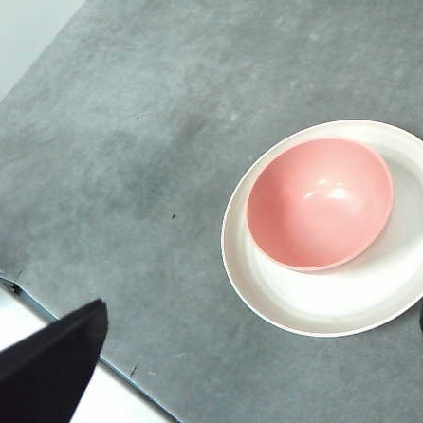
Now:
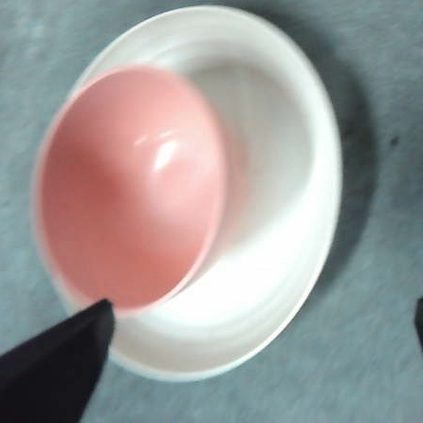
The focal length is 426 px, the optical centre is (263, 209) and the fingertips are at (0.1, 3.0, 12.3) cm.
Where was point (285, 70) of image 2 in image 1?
[419, 165]
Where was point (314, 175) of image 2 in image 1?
out of view
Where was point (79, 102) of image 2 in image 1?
[288, 152]
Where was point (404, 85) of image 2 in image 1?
out of view
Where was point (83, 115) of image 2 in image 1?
[287, 160]
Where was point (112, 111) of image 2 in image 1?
[305, 162]
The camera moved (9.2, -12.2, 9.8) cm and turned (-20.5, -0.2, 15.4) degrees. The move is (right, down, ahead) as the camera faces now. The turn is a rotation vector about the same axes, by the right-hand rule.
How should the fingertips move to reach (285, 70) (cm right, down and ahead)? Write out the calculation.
Same point in image 1: (419, 165)
Lens distortion: small
Corrected for the turn = (419, 165) rotated by (20.5, 0.2, -15.4) degrees = (399, -49)
Shift in y = -49 − 70 = -119 px
Pixels from centre = -49 − 209 = -258 px
Depth = (focal length × move down − pixels from centre × move ahead) ÷ shift = (426 × (-12.2) − (-258) × 9.8) ÷ (-119) = (-5197.2 − (-2528.4)) ÷ (-119) = -2668.8 ÷ (-119) = 22.4 cm
Right of the camera = (x − centre x) × depth ÷ focal length = (285 − 263) × 22.4 ÷ 426 = 1.2 cm
Down from the camera = (y − centre y) × depth ÷ focal length = (70 − 209) × 22.4 ÷ 426 = -7.3 cm
Offset = (right, down, depth) − fingertips = (1.2, -7.3, 22.4) − (0.1, 3.0, 12.3) = (1.1, -10.3, 10.1) cm
Between the fingers? no
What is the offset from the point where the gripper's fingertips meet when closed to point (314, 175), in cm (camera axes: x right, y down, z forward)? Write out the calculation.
Same point in image 1: out of view, so can't triangulate
Depth ≈ 21.9 cm
Right of the camera = (x − centre x) × depth ÷ focal length = (314 − 263) × 21.9 ÷ 426 = 2.6 cm
Down from the camera = (y − centre y) × depth ÷ focal length = (175 − 209) × 21.9 ÷ 426 = -1.7 cm
Offset = (right, down, depth) − fingertips = (2.6, -1.7, 21.9) − (0.1, 3.0, 12.3) = (2.5, -4.7, 9.6) cm
Between the fingers? no
